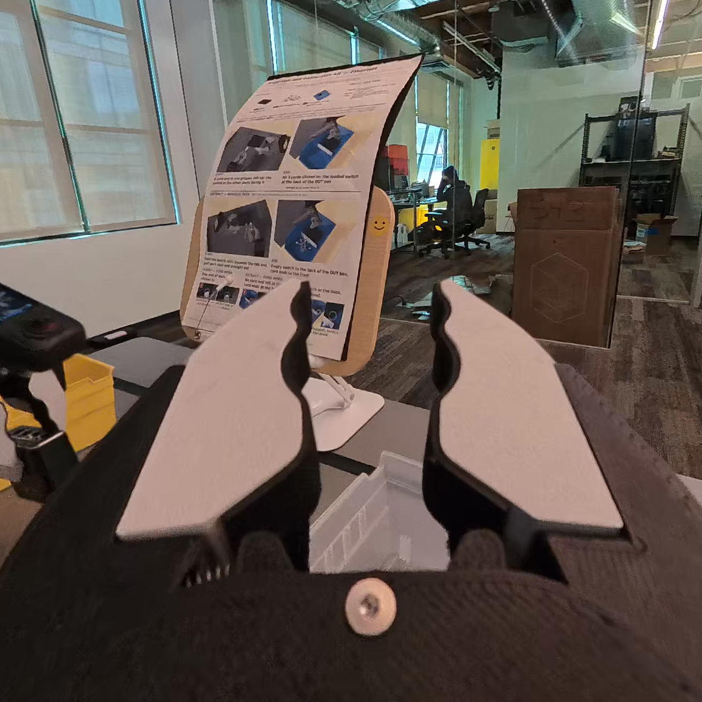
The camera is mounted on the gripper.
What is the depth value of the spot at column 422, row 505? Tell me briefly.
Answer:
I'd say 40 cm.
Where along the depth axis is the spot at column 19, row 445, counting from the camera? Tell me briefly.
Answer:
The depth is 40 cm.
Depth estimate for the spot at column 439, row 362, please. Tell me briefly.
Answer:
Depth: 10 cm.
